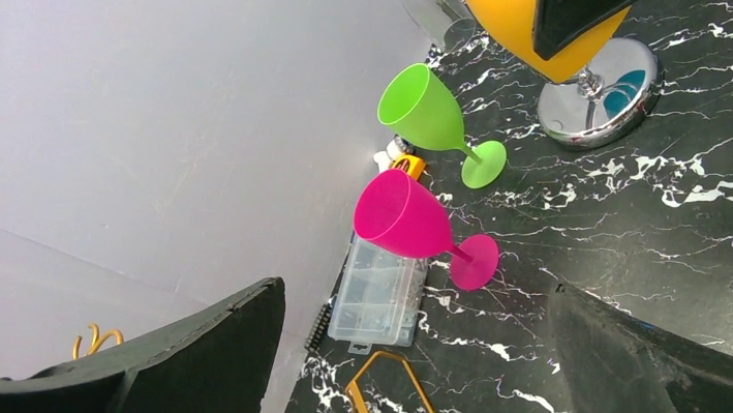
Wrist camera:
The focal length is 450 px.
* **TCP lateral offset to the silver rack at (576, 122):** 0.18 m to the right.
